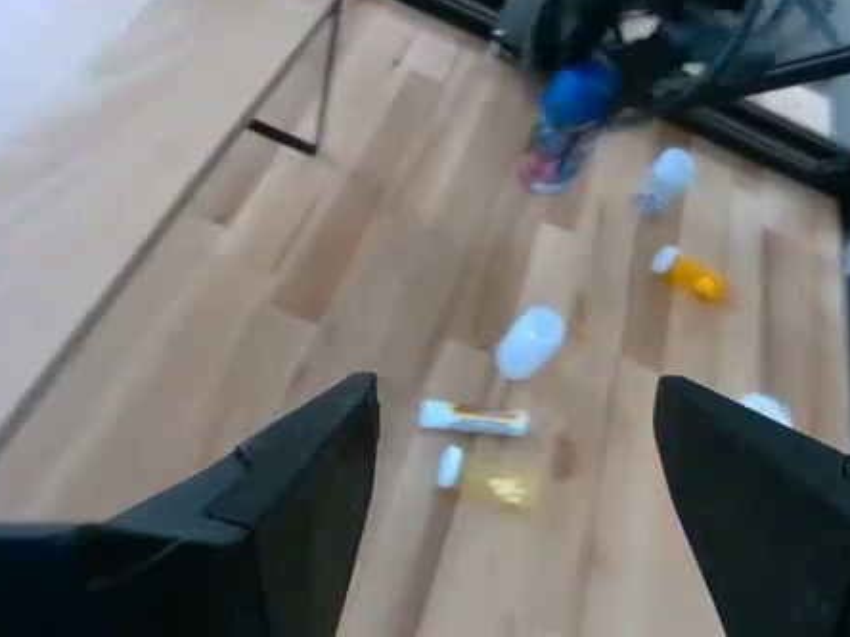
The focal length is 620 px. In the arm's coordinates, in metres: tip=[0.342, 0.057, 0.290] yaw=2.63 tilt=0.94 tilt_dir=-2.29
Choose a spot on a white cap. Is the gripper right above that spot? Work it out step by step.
White cap: pixel (454, 454)
Spot straight below the gripper: (352, 601)
Gap right in the image ≈ 0.054 m
Gap up in the image ≈ 0.087 m
Image right, in the arm's axes = (cos(yaw), sin(yaw)) = (cos(2.63), sin(2.63)) = (-0.872, 0.490)
Image up, in the arm's axes = (-sin(yaw), cos(yaw)) = (-0.490, -0.872)
Move = gap right × image right + gap up × image up = 0.054 × (-0.872, 0.490) + 0.087 × (-0.490, -0.872) = (-0.090, -0.049) m
New position = tip + move = (0.342, 0.057) + (-0.090, -0.049) = (0.252, 0.008) m
Distance to move = √((-0.090)² + (-0.049)²) = 0.102 m
Lined up (within 0.02 m)? 0.102 ≥ 0.02, so no
